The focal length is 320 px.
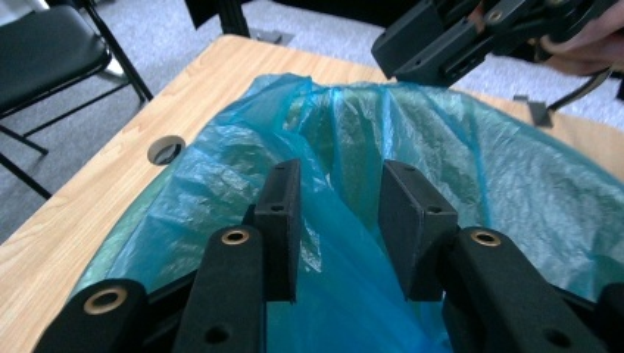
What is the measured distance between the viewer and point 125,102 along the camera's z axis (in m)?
1.387

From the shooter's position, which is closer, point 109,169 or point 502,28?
point 502,28

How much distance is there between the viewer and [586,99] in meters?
1.223

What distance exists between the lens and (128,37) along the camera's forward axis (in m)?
1.664

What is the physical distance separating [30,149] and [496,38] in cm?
164.8

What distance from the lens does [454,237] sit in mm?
74

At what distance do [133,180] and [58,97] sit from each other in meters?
1.410

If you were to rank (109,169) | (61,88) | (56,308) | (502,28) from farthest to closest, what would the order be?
1. (61,88)
2. (109,169)
3. (56,308)
4. (502,28)

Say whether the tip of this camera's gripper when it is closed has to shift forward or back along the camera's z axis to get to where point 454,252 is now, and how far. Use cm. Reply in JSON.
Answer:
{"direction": "back", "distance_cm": 4.2}

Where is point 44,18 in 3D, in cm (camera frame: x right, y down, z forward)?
(-80.3, -47.7, 95.5)

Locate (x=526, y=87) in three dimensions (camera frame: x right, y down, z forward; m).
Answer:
(0.847, -0.355, 1.255)

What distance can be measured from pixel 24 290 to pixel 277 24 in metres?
1.563

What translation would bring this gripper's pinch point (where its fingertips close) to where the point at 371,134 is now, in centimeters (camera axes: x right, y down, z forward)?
(2.0, -2.9, 4.7)

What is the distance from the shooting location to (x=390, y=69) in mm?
186

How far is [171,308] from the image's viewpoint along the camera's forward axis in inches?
2.56

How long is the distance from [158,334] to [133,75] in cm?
109.0

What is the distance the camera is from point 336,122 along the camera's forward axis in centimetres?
16.1

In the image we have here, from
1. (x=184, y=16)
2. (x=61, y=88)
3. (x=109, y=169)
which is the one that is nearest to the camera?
(x=109, y=169)

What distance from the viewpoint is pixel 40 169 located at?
120.2 centimetres

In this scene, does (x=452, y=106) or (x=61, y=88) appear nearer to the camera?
(x=452, y=106)

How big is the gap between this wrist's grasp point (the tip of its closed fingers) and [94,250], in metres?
0.336

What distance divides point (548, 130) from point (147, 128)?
1.687 feet

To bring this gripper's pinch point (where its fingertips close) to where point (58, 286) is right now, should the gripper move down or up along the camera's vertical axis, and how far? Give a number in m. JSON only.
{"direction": "down", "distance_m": 0.102}

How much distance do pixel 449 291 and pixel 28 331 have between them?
388 mm

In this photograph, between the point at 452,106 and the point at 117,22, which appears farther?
the point at 117,22

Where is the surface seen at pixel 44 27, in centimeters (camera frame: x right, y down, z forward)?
(-78.0, -43.8, 92.8)

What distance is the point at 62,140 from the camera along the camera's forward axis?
50.42 inches
